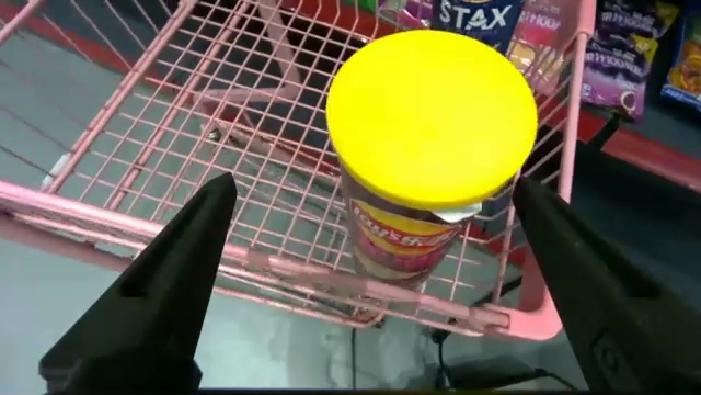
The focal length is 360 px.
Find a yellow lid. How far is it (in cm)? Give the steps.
Position in the image: (432, 111)
Edge pixels: (328, 119), (536, 119)
Size in the image = 536 - 328 = 208 px
Physical size ~ 6.9 cm
Distance = focal length * physical size / size in the image = 360 * 6.9 / 208 = 11.9 cm
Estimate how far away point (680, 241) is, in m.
0.945
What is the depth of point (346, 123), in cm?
11.9
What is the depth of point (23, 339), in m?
0.846
